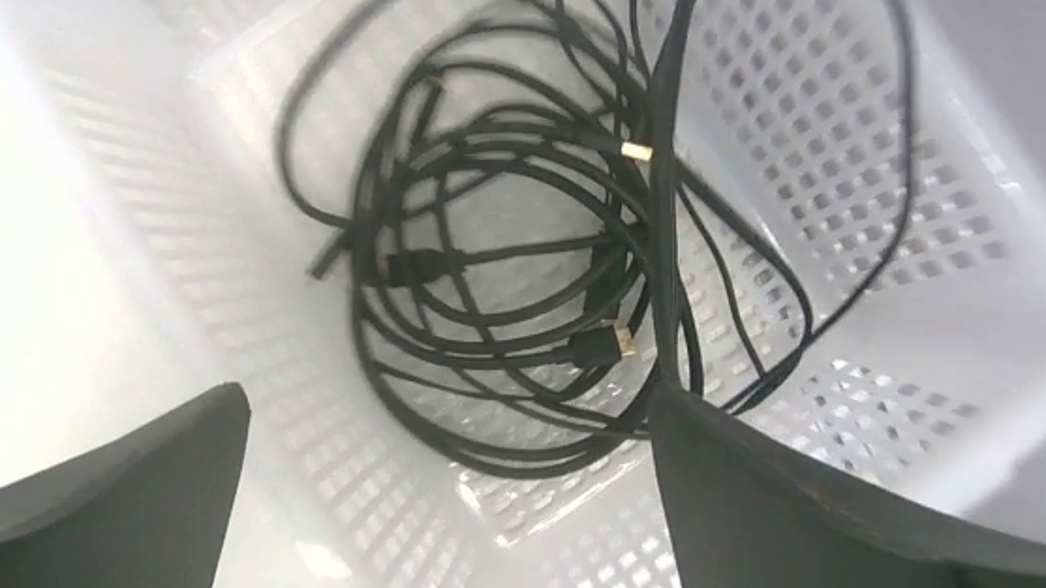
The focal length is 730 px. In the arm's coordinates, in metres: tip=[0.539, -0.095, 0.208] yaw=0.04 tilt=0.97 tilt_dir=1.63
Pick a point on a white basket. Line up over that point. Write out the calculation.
White basket: pixel (156, 0)
Going straight down, the gripper lands at: (459, 402)
Offset right in the image ≈ -0.127 m
Offset up in the image ≈ 0.171 m
Image right, in the arm's axes = (cos(yaw), sin(yaw)) = (cos(0.04), sin(0.04)) = (0.999, 0.040)
Image up, in the arm's axes = (-sin(yaw), cos(yaw)) = (-0.040, 0.999)
Move = offset right × image right + offset up × image up = -0.127 × (0.999, 0.040) + 0.171 × (-0.040, 0.999) = (-0.134, 0.166) m
New position = tip + move = (0.539, -0.095) + (-0.134, 0.166) = (0.405, 0.071) m
Distance to move = √((-0.134)² + 0.166²) = 0.213 m
Lined up before the move (within 0.02 m)? 0.213 ≥ 0.02, so no
